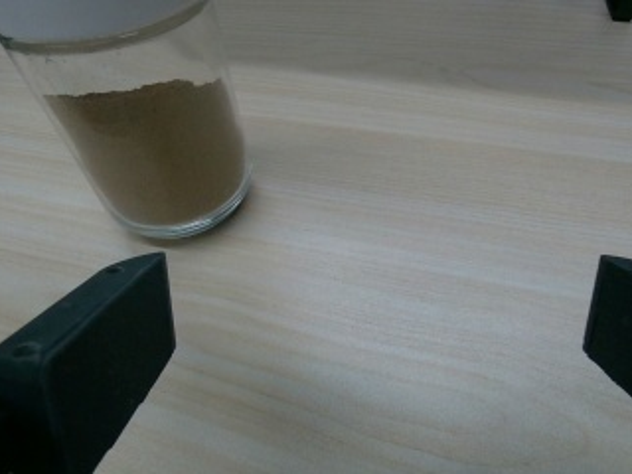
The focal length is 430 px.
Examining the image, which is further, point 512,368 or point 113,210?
point 113,210

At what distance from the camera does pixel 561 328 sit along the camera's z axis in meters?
0.105

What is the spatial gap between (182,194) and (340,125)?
7.6cm

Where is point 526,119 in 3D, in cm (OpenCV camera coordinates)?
(8.3, -4.7, 16.6)

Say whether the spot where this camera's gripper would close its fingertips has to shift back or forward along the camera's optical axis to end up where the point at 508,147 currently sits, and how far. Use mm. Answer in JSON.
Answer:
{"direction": "forward", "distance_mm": 43}

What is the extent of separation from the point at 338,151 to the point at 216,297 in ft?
0.237

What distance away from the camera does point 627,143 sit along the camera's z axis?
152 millimetres

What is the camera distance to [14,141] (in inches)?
7.01

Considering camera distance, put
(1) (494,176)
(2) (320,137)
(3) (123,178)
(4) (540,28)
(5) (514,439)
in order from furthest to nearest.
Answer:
1. (4) (540,28)
2. (2) (320,137)
3. (1) (494,176)
4. (3) (123,178)
5. (5) (514,439)

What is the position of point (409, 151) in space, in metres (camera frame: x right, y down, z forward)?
(0.035, -0.032, 0.157)

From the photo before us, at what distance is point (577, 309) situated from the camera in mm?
108

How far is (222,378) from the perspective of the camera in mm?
104

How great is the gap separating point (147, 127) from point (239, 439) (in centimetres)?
7.4

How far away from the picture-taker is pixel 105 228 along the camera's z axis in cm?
14.0

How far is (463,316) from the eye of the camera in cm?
10.9

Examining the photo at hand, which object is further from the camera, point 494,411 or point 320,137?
point 320,137

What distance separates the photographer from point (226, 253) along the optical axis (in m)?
0.130

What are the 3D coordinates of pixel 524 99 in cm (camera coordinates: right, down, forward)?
(8.7, -5.8, 17.5)

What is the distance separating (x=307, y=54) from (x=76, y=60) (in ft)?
0.469

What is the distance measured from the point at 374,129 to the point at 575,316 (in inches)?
3.85

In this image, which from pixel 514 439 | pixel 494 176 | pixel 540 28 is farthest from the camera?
pixel 540 28

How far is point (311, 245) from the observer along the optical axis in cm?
12.9

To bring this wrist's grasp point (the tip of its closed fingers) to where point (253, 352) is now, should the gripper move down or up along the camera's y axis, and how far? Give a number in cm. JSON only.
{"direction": "down", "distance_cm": 2.2}

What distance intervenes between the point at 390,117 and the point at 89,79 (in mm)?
112

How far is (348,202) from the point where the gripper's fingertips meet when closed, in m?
0.034

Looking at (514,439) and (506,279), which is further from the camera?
(506,279)

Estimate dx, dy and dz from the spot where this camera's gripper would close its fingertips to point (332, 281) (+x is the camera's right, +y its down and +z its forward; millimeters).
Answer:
(-10, 6, 8)
